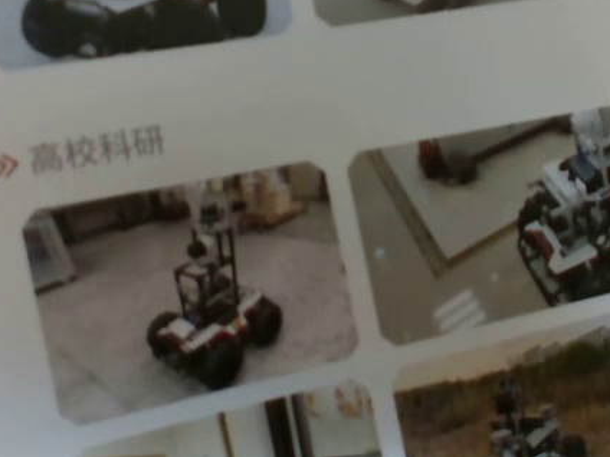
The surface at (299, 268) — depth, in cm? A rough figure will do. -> I'd estimate 12 centimetres.
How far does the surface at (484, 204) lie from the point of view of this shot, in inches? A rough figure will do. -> It's 5 inches away.
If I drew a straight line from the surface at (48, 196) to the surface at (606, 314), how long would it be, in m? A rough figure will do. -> The distance is about 0.08 metres.
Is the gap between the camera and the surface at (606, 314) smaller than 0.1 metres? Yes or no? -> no
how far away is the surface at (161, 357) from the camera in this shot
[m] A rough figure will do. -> Approximately 0.12 metres.
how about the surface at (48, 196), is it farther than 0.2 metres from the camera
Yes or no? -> no
